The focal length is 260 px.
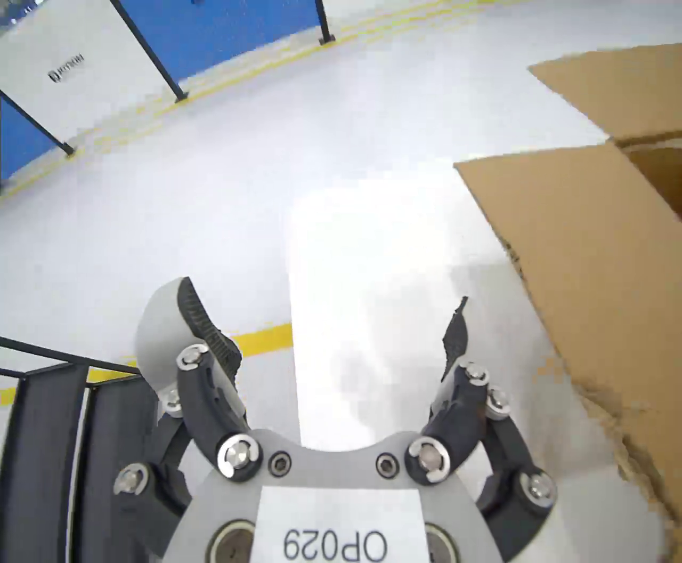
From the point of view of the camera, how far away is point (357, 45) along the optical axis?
1.900 metres

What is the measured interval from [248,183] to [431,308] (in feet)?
4.773

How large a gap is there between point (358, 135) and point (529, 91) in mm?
982

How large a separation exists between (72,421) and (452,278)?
104.4 centimetres

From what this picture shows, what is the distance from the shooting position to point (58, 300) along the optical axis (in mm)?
1402

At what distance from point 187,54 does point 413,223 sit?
2.733 meters

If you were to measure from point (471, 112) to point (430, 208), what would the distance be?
1436 millimetres

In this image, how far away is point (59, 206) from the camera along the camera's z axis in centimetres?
186.3

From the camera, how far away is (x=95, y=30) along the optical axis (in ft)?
5.334

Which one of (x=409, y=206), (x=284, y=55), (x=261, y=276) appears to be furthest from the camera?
(x=284, y=55)

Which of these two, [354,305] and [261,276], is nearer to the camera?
[354,305]

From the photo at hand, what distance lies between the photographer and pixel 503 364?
0.838 ft

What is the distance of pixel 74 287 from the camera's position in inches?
55.95

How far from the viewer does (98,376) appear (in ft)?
3.668

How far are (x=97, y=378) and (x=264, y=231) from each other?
103.8cm

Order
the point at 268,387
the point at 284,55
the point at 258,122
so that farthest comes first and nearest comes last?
1. the point at 284,55
2. the point at 258,122
3. the point at 268,387

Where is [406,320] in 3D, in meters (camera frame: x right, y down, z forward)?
(0.088, 0.037, 0.297)

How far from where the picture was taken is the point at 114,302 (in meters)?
1.308

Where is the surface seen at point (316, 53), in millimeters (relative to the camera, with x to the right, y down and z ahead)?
(-116, -1910, 1978)

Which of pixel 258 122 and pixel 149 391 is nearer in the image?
pixel 149 391

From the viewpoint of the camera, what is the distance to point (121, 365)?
2.969 feet

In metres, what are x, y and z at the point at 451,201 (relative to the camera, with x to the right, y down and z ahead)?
(0.169, -0.122, 0.354)
